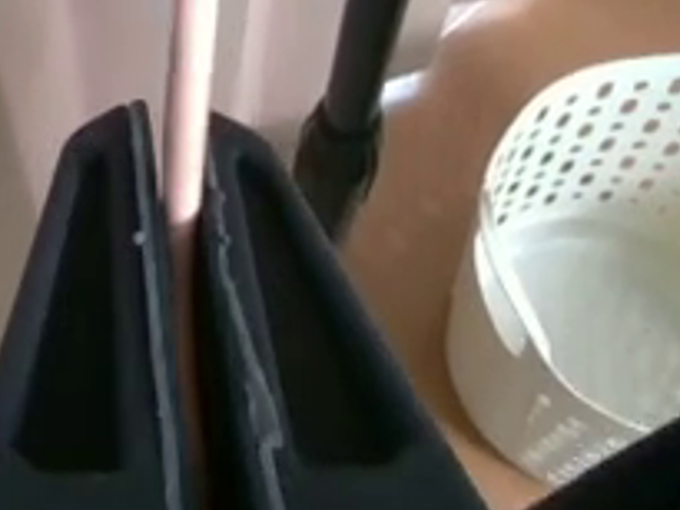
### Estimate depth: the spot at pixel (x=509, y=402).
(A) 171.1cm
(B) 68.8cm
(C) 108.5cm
C

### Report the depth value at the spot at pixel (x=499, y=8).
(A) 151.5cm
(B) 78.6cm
A

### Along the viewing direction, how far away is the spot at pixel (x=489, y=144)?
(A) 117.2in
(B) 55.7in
B

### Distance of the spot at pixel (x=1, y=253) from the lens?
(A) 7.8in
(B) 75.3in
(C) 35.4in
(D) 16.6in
C

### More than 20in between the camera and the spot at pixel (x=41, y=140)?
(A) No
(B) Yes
B

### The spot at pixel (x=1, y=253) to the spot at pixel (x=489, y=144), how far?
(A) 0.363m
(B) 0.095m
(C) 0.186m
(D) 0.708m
D

